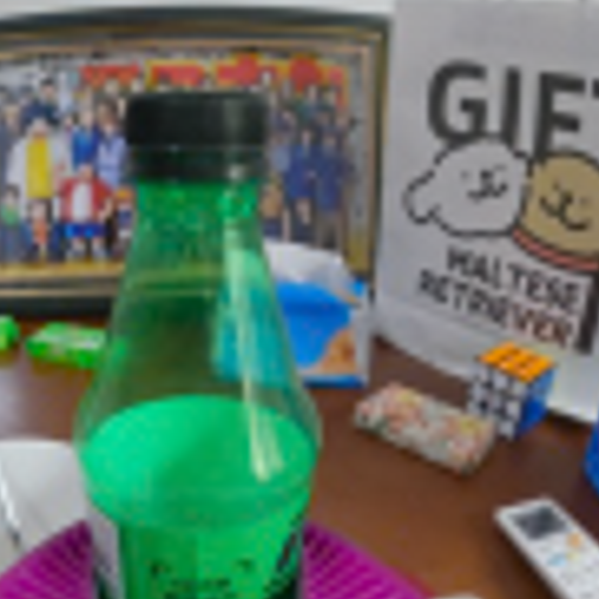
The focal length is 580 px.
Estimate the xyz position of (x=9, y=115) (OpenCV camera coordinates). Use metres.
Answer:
(-0.324, -0.215, 0.576)

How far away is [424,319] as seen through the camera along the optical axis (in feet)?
1.842

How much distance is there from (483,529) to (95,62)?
0.600 m

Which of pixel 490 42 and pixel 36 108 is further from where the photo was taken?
pixel 36 108

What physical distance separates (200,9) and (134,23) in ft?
0.247

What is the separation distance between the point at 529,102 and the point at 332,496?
35.2 centimetres

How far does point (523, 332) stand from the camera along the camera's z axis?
1.601 feet

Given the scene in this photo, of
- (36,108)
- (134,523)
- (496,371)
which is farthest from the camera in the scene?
(36,108)

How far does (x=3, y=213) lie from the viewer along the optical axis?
23.27 inches

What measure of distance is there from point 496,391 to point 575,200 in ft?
0.553

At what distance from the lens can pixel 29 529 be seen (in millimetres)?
245

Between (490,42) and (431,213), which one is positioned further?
(431,213)

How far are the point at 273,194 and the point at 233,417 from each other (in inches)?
22.39

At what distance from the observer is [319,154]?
66.0cm

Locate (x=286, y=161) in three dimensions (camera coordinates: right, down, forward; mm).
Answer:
(-12, -159, 651)

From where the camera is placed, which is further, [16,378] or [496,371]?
[16,378]

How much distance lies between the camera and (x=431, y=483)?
0.389 metres

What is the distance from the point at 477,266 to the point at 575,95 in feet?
0.594

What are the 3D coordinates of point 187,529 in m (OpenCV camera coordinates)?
(-0.020, 0.043, 0.099)

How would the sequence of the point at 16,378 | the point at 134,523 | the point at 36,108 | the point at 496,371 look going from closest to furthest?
the point at 134,523, the point at 496,371, the point at 16,378, the point at 36,108

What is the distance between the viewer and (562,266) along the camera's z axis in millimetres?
453

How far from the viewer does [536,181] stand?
45.5cm

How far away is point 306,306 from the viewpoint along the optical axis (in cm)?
51.1
